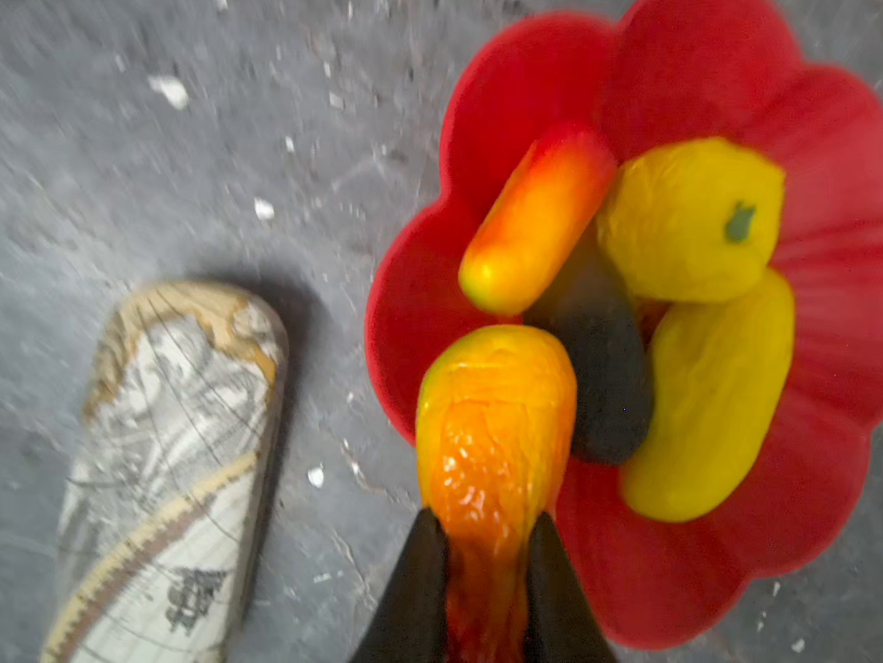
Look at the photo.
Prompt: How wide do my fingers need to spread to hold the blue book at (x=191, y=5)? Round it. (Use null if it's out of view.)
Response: null

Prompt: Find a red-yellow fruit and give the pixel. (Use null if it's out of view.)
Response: (x=535, y=223)

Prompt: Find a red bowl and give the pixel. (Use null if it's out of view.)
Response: (x=845, y=178)

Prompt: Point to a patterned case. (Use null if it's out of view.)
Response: (x=172, y=467)

